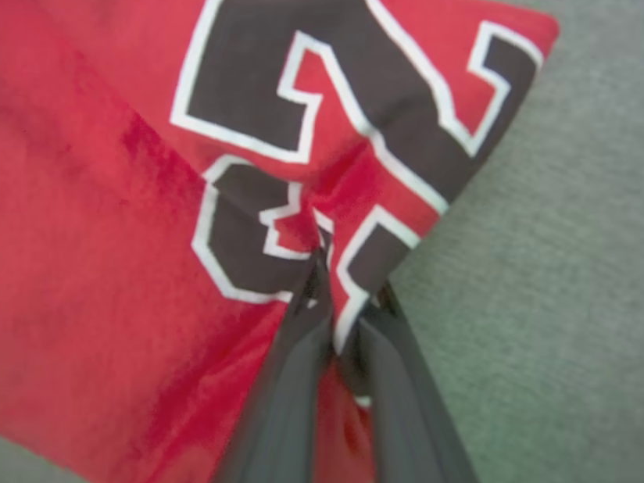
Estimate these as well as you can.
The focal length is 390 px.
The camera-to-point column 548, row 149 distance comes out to 99 mm.
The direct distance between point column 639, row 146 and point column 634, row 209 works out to 17 mm.
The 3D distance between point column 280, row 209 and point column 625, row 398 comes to 104 mm.
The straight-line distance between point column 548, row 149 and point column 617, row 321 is 49 mm.
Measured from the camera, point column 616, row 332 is 97 mm away.
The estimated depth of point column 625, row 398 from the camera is 97 mm.
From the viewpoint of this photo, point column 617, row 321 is 97 mm away.
